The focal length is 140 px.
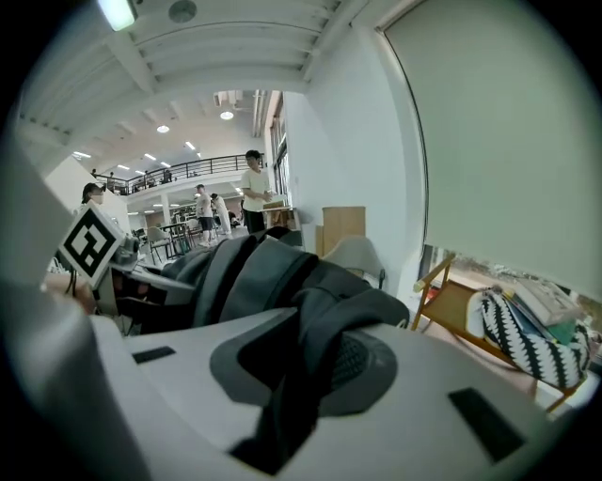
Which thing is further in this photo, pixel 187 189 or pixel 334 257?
pixel 187 189

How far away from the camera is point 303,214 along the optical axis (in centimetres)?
239.6

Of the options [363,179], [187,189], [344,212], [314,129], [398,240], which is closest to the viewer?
[398,240]

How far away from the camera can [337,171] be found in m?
1.250

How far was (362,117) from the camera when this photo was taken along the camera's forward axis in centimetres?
79.1

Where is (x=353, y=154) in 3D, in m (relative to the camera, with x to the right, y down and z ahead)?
(0.386, -0.686, 0.996)

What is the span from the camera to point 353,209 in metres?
1.127

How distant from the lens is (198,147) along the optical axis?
188.02 inches

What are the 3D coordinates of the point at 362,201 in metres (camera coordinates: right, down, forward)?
(0.442, -0.299, 1.018)

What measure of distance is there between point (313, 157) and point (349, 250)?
1282mm

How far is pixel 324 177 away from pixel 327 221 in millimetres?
504

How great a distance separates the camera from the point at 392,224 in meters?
0.789

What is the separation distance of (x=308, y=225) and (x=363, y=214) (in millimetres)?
911

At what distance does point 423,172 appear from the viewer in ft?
2.184

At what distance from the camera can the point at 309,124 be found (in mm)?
1532

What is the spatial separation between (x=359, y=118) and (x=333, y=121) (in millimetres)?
387

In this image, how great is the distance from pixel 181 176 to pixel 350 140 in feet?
26.106

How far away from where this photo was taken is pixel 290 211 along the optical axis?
2.733 meters

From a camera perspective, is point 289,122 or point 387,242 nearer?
point 387,242

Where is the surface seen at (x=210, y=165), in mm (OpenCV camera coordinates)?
(-4461, -3545, 5534)

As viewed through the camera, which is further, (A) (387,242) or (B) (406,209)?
(A) (387,242)

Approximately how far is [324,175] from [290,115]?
1.794 m

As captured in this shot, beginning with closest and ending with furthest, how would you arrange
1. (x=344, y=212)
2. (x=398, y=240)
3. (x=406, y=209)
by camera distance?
(x=406, y=209) < (x=398, y=240) < (x=344, y=212)
